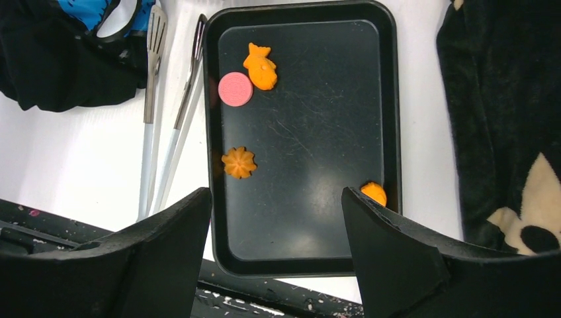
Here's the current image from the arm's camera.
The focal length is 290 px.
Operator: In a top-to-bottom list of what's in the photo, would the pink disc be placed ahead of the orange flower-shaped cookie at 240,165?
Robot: yes
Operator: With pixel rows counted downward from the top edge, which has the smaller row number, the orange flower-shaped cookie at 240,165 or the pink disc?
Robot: the pink disc
